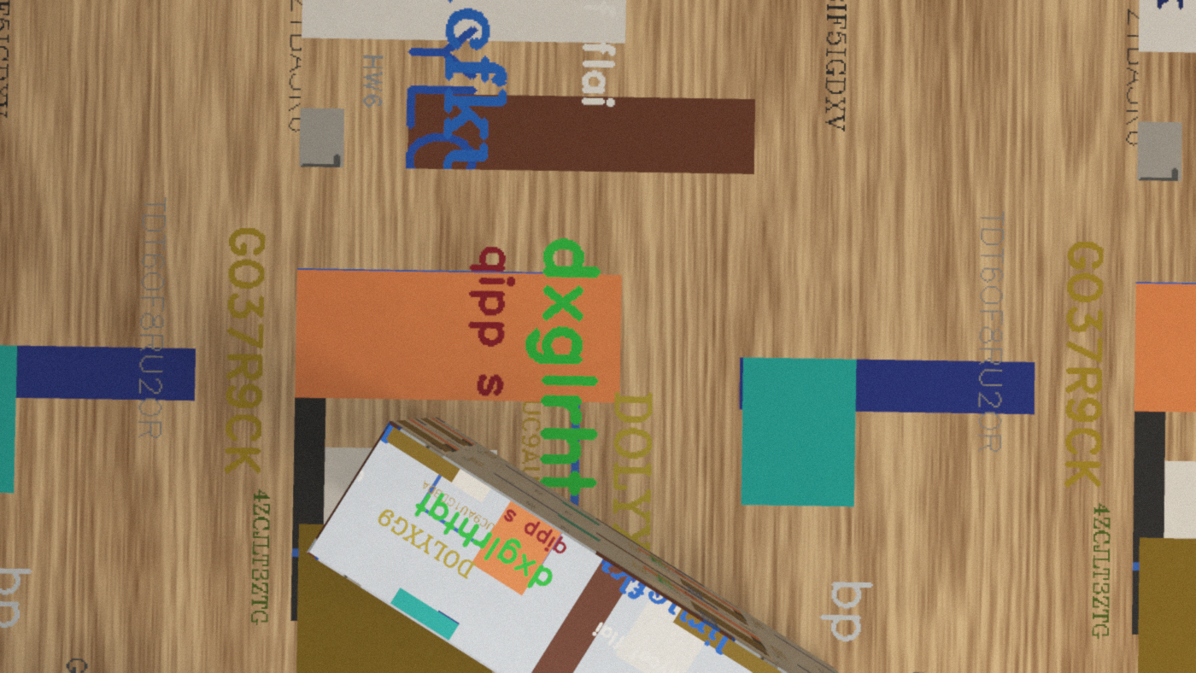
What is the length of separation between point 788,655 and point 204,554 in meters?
0.280

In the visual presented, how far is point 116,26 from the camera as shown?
1178mm

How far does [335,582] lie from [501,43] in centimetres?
23.8

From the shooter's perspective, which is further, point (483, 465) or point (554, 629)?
point (483, 465)

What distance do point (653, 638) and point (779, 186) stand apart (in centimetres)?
32.5

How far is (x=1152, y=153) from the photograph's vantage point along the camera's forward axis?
3.860 ft

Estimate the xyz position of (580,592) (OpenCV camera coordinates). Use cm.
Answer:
(-0.6, 8.3, 90.0)

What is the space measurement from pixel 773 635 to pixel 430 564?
0.809 feet

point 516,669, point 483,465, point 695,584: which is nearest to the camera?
point 516,669

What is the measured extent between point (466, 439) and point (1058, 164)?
0.908 ft

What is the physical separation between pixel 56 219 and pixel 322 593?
0.194 m

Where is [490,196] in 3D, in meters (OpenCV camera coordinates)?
(-0.045, -0.059, 1.176)

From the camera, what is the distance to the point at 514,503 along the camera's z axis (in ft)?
2.956

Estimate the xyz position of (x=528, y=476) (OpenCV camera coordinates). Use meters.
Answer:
(-0.029, 0.058, 1.149)

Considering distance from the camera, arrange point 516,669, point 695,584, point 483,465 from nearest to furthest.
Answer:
point 516,669 < point 483,465 < point 695,584

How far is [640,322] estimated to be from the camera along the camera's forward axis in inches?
46.25

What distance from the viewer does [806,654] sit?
44.48 inches

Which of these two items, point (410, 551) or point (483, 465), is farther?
point (483, 465)

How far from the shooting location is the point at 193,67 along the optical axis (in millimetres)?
1177

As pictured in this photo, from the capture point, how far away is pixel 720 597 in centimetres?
115.7

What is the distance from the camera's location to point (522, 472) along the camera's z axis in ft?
3.786

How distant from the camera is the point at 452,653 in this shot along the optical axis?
1.171 meters

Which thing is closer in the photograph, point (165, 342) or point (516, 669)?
point (516, 669)
